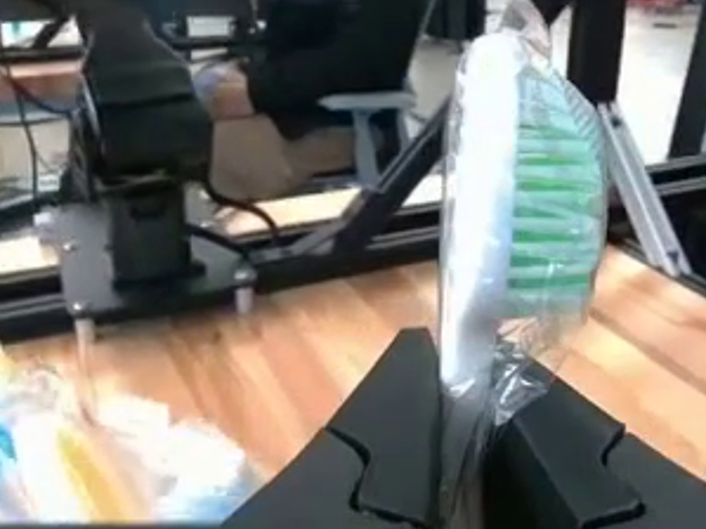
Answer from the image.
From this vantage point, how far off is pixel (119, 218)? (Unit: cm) 51.7 cm
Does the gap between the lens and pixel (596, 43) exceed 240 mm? yep
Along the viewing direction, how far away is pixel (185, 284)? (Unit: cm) 54.0 cm
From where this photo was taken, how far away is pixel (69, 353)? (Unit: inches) 19.8 in
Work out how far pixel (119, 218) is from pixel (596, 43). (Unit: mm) 389 mm
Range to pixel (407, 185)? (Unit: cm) 58.4 cm
